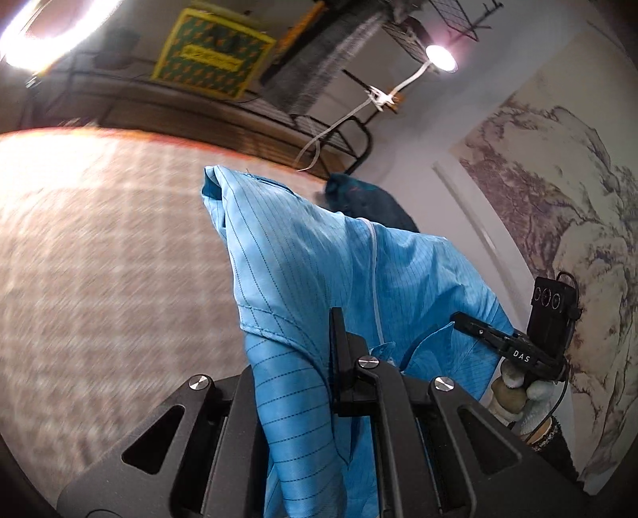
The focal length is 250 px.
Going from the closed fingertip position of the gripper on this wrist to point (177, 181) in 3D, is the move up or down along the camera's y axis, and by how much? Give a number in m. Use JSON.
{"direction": "up", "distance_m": 0.133}

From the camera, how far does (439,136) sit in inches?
43.55

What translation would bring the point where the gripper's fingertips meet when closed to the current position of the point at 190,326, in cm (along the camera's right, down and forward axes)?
(-12.2, 3.3, 7.1)

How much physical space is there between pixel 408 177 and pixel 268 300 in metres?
1.357

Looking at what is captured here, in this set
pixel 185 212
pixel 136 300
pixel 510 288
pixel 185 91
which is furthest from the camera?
pixel 510 288

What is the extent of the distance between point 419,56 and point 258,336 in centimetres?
114.3

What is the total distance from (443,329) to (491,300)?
0.250 feet

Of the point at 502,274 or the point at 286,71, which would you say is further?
the point at 502,274

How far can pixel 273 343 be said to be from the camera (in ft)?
0.236

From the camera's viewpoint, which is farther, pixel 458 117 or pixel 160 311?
pixel 458 117

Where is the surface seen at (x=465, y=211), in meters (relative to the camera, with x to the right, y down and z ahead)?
(0.679, -0.202, 1.006)

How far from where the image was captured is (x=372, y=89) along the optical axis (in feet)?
2.508

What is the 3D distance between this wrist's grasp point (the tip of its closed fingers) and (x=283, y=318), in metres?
0.056

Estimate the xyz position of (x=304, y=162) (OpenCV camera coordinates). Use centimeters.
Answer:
(-8.3, -48.4, 124.3)

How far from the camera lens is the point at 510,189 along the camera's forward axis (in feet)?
2.715

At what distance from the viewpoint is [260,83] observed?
62.8 centimetres

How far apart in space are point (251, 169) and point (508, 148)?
1.128 metres

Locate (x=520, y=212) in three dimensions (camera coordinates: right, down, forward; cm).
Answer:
(86.0, -18.0, 79.4)

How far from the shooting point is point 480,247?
941mm

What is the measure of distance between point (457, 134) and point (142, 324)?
139.1 centimetres

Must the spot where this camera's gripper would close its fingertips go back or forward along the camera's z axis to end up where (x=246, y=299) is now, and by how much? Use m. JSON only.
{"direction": "back", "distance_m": 0.052}

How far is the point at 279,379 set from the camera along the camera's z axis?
0.065m

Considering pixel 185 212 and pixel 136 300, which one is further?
pixel 185 212

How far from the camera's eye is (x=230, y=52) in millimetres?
510

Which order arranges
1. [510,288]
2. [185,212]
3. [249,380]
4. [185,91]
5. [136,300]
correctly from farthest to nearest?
[510,288] → [185,91] → [185,212] → [136,300] → [249,380]

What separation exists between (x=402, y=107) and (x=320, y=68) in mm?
972

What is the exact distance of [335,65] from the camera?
60.2 cm
